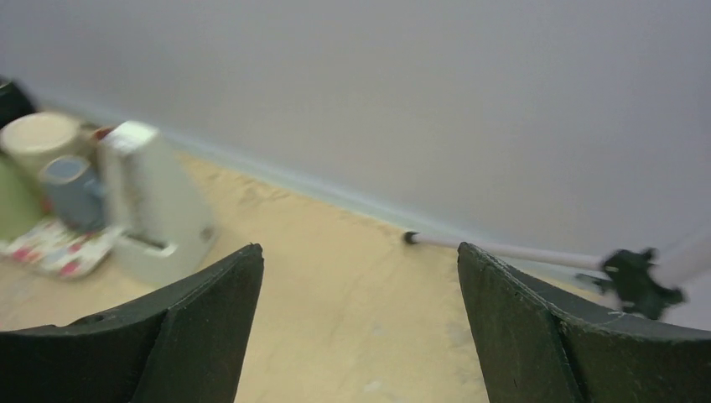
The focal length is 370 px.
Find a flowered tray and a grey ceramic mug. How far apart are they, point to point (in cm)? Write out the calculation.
Flowered tray: at (58, 252), depth ≈ 45.9 cm
Grey ceramic mug: at (72, 186), depth ≈ 43.4 cm
Offset across the image ≈ 9.1 cm
Depth offset = 45.9 − 43.4 = 2.5 cm
Total distance = √(offset across the image² + depth offset²) = √(9.1² + 2.5²) = 9.4 cm
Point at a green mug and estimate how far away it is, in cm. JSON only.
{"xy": [21, 203], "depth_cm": 45.2}
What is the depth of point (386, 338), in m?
0.468
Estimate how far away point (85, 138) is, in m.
0.504
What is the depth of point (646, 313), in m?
0.270
